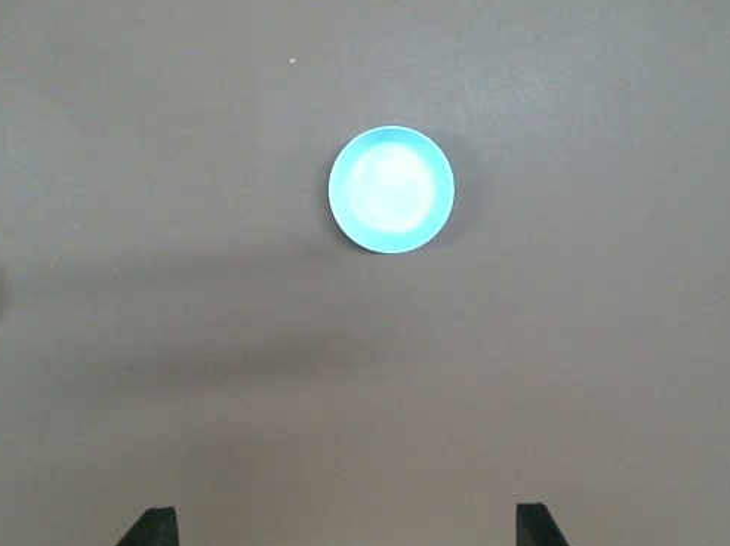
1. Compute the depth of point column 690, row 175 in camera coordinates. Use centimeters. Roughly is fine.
58 centimeters
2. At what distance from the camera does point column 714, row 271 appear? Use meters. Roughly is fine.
0.60 meters
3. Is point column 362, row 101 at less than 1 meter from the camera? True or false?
true
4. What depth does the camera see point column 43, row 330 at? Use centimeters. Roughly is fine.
63 centimeters
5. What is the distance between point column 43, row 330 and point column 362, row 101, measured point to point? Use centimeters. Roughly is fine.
42 centimeters
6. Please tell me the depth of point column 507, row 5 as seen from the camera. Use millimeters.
560 millimeters
